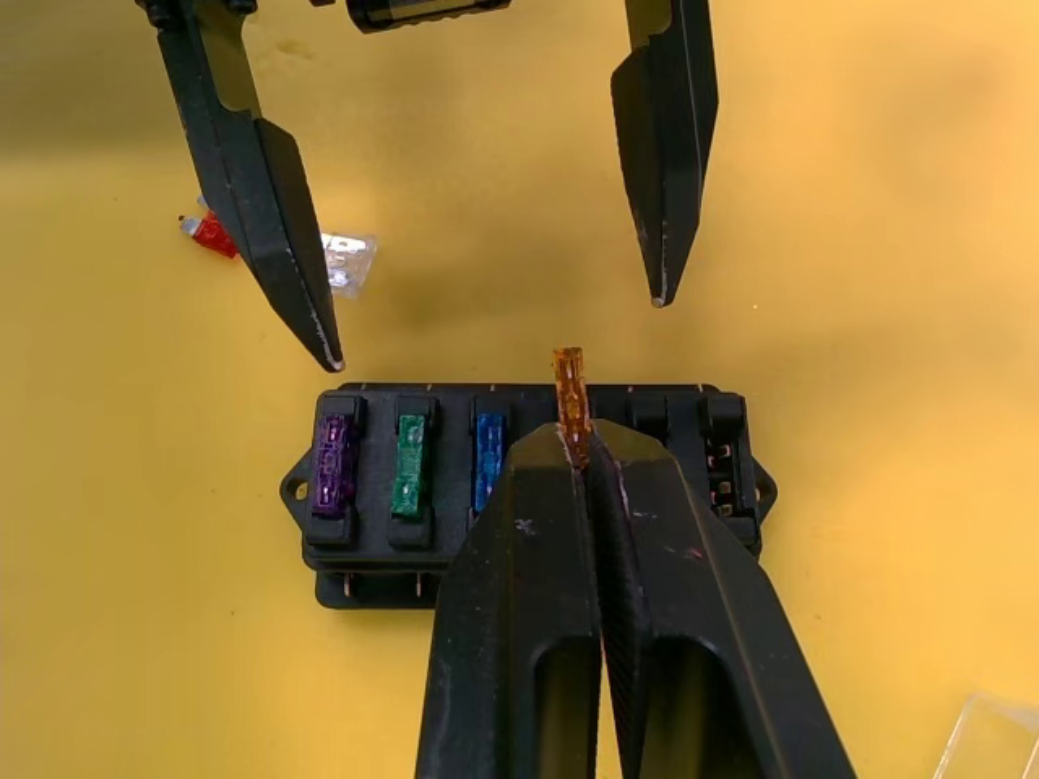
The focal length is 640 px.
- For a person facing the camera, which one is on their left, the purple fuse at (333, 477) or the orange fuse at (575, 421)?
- The orange fuse
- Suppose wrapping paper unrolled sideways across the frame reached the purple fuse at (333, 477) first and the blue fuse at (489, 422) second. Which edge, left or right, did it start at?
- Left
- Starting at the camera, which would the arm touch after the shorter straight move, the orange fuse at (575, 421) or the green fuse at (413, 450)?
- The orange fuse
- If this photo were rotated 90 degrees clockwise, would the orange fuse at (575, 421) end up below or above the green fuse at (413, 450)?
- Below
